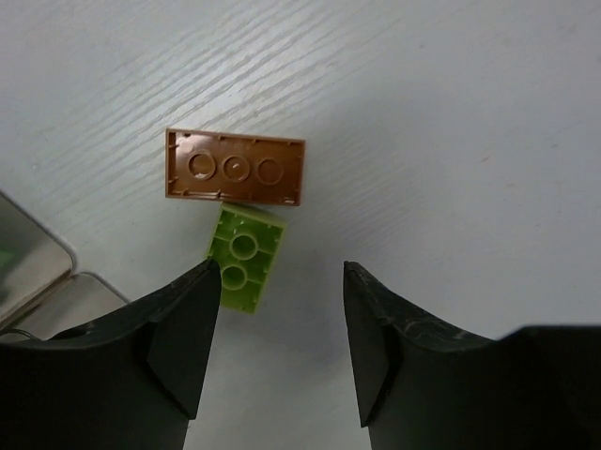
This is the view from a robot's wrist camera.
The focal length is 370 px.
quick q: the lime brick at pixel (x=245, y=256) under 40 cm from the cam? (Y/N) Y
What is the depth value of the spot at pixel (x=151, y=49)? 16.8 cm
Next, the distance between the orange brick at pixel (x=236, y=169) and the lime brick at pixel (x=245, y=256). 4.2 cm
